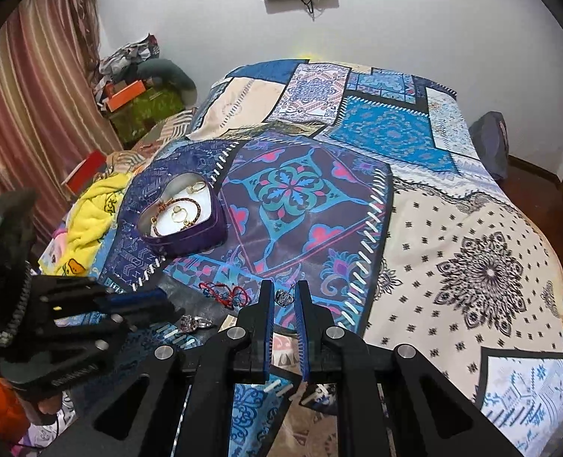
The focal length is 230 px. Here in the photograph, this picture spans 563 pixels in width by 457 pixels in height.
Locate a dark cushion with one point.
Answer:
[490, 141]

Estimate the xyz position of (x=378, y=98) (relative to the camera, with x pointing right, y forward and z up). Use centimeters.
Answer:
(25.1, 49.5, 33.9)

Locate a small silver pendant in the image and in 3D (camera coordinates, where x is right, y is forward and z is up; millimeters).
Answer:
(285, 297), at (3, 194, -59)

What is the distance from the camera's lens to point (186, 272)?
0.215 m

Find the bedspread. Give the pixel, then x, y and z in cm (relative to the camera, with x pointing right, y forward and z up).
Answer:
[456,246], at (16.7, 17.4, -1.6)

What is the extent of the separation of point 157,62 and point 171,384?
5.917 ft

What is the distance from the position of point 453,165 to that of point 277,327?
41.9 cm

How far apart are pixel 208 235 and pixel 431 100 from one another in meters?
0.642

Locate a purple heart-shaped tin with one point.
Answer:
(183, 223)

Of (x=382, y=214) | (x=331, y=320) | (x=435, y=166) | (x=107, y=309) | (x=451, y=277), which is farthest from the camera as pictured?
(x=435, y=166)

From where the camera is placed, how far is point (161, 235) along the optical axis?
212 millimetres

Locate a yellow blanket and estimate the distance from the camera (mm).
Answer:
[93,205], 443 mm

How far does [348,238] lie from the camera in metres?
0.211

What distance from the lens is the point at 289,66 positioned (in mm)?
613

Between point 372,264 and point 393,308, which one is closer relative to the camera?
point 393,308

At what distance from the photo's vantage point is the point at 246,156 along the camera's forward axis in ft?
0.953

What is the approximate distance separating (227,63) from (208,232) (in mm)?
1552

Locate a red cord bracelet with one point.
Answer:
(224, 294)

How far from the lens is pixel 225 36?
1.085m

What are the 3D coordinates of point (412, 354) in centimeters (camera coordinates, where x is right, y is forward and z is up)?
(4.4, 6.0, -4.2)

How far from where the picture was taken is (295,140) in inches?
12.28

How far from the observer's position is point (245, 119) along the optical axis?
53.8cm

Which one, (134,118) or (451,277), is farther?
(134,118)
